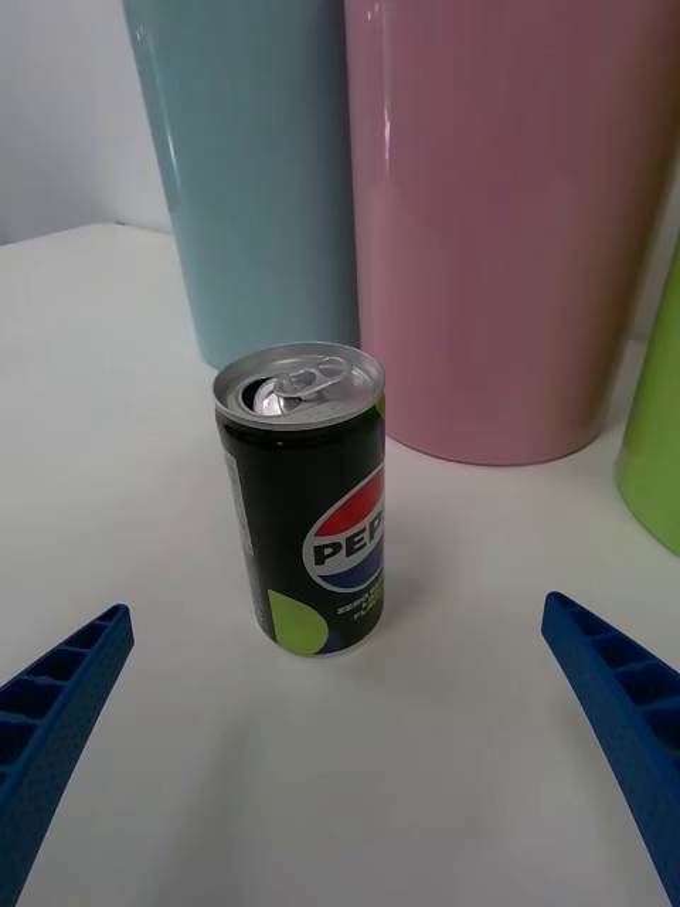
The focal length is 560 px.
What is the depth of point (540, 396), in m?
0.269
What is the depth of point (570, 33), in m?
0.185
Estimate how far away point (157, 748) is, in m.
0.181
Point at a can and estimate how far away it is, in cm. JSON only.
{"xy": [301, 498], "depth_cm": 15.8}
